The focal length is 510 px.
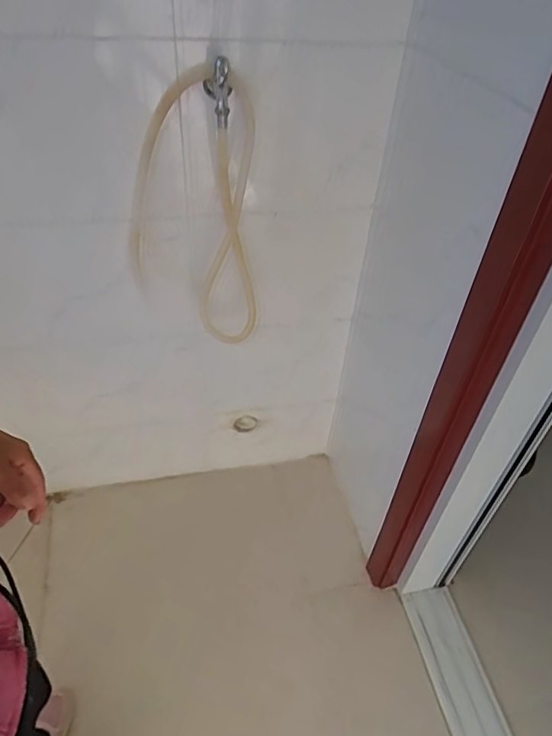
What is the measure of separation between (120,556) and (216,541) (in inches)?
10.49

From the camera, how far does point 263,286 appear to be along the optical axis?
1256 millimetres

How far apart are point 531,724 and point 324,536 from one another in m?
0.710

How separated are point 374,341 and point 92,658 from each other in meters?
1.019

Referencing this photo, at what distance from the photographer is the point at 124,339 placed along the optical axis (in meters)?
1.164

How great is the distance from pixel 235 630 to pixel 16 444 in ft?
3.250

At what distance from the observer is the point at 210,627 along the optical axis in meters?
1.313

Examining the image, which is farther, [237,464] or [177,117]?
[237,464]

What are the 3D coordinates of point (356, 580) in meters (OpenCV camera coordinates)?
(0.214, 0.564, 1.359)

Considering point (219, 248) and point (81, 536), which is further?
point (81, 536)

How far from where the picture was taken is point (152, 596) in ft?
4.459

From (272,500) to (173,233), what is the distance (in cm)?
86.0

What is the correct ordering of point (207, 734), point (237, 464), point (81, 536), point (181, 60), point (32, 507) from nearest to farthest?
1. point (32, 507)
2. point (181, 60)
3. point (207, 734)
4. point (81, 536)
5. point (237, 464)

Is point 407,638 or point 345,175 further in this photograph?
point 407,638

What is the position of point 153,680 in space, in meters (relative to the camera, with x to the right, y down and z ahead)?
(-0.289, 0.739, 1.208)

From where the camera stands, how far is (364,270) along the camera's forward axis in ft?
3.801

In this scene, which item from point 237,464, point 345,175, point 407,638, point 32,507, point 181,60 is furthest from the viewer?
point 237,464

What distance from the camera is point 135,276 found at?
1063 millimetres

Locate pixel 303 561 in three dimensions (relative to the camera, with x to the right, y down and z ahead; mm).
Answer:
(75, 534, 1413)

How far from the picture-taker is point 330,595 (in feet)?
4.438

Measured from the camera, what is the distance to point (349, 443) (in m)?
1.453

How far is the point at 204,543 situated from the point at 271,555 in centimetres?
19.7

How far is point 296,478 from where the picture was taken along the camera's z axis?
1558 mm
